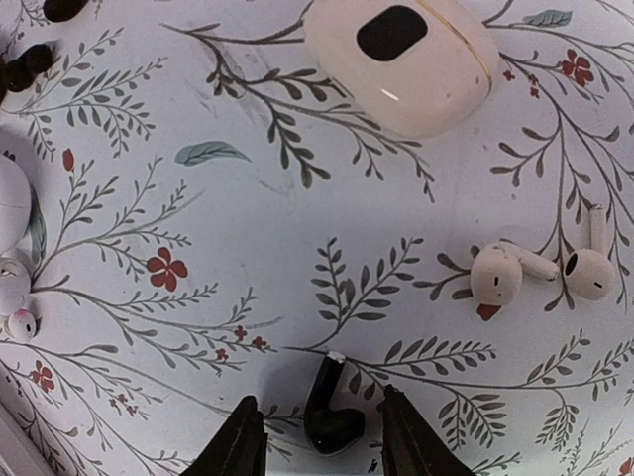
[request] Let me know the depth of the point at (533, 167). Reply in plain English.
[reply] The camera is 91 mm from the point at (533, 167).
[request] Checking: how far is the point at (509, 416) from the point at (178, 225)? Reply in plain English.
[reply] 126 mm
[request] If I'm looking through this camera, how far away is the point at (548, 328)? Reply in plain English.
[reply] Its depth is about 90 mm.
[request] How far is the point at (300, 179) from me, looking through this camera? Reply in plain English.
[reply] I'd say 97 mm.
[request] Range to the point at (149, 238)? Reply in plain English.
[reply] The camera is 100 mm from the point at (149, 238).
